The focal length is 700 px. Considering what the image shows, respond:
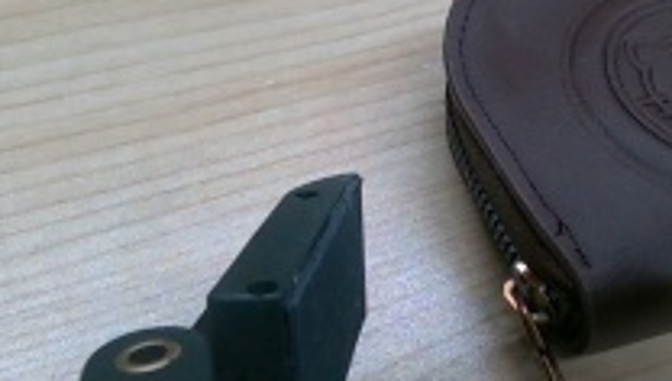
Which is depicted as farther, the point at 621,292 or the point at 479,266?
the point at 479,266

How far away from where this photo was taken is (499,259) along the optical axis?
137mm

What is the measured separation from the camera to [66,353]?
0.129 m

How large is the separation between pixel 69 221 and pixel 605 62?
0.353ft

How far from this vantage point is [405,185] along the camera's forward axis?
0.485ft

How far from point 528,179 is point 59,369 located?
0.085 m

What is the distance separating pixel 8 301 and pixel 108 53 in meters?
0.062

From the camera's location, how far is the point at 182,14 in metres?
0.177

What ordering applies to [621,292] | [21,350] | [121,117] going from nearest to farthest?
[621,292] → [21,350] → [121,117]

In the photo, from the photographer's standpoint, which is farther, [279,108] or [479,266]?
[279,108]

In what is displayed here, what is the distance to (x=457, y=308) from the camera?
13.2 cm

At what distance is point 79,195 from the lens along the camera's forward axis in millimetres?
148

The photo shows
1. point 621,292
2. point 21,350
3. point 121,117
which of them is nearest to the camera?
point 621,292

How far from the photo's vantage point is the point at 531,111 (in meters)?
0.126

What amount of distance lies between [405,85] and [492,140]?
0.045m

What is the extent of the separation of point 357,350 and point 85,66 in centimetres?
9.0

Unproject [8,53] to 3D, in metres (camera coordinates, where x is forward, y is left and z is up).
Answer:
(0.169, 0.070, 0.030)

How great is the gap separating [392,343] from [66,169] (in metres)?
0.074

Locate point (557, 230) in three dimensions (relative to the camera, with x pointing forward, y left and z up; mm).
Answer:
(112, -37, -7)

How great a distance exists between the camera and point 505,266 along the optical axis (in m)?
0.136

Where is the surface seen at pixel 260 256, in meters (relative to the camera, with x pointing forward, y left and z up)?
(0.080, 0.008, -0.007)

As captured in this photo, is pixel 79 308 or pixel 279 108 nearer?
pixel 79 308

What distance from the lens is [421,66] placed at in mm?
168
